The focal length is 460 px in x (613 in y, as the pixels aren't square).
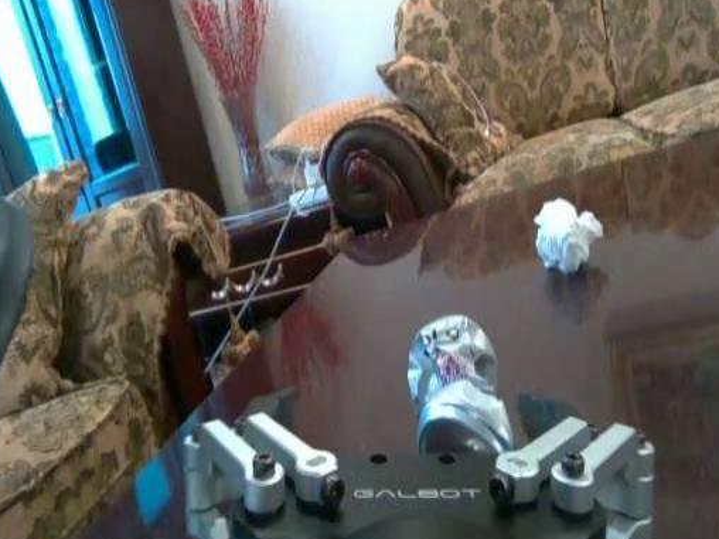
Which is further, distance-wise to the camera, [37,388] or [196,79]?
[196,79]

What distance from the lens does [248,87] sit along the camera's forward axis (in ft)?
7.113

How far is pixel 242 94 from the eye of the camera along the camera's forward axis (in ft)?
7.090

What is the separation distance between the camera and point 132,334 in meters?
0.897

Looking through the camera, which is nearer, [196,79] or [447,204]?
[447,204]

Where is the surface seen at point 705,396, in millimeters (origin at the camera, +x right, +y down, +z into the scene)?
(179, 49, 230)

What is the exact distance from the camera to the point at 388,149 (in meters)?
1.227

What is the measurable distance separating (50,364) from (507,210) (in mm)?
832

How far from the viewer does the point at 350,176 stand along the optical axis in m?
1.270

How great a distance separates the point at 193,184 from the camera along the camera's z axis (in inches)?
92.03

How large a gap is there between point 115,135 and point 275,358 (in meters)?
2.096

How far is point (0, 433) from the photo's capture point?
768 millimetres

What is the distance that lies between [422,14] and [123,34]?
1.325 m

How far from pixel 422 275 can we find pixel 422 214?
704 mm

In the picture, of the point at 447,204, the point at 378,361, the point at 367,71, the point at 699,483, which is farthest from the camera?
the point at 367,71

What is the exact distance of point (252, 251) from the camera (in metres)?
1.551

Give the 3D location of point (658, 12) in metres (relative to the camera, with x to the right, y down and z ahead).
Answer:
(0.964, -0.622, 1.414)

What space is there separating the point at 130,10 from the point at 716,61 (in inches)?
90.74

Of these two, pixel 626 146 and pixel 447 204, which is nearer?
pixel 626 146

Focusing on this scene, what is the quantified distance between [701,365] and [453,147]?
109.6 centimetres

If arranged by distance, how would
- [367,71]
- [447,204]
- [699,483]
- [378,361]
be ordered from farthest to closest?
[367,71] → [447,204] → [378,361] → [699,483]

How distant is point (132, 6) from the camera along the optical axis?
210.7 cm

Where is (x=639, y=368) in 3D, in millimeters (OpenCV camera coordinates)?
(166, 44, 267)
